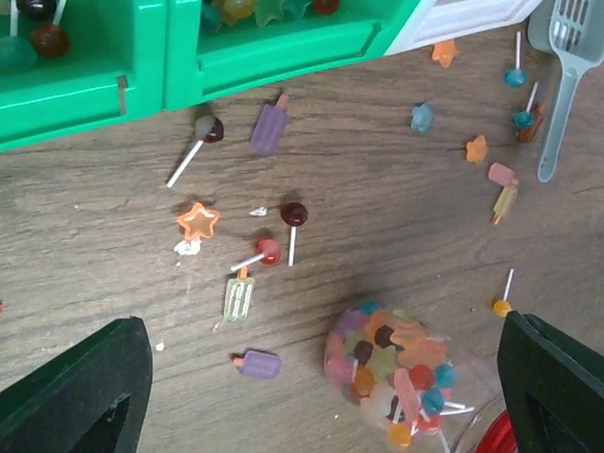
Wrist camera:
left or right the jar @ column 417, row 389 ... right
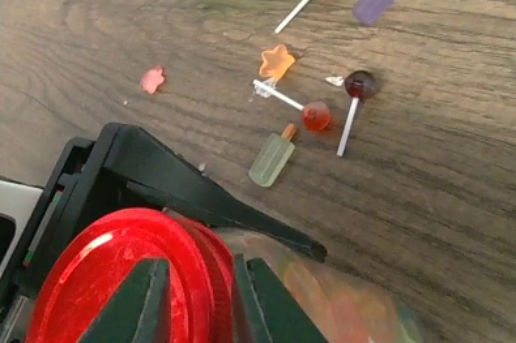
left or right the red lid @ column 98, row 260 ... left
